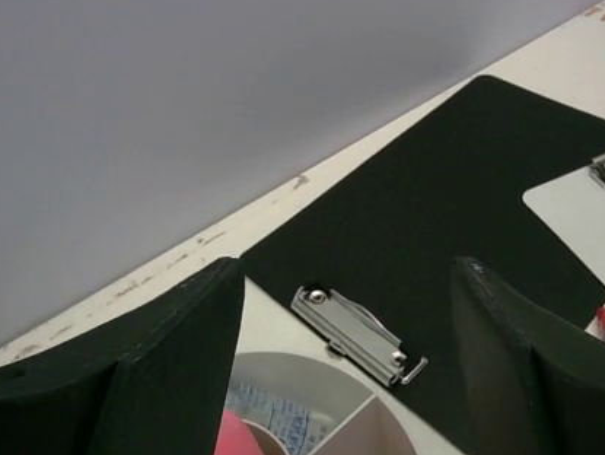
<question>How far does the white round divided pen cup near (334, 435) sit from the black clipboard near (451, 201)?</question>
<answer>About 25.2 cm</answer>
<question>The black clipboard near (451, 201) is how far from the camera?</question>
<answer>About 42.4 cm</answer>
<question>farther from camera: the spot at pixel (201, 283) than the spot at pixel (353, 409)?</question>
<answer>No</answer>
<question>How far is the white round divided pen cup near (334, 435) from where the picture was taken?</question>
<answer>About 21.4 cm</answer>
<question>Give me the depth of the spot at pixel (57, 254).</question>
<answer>About 39.9 cm</answer>
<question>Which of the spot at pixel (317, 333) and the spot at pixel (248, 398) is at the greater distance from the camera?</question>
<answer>The spot at pixel (317, 333)</answer>
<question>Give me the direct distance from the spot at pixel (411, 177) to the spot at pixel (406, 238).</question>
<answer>About 6.6 cm</answer>
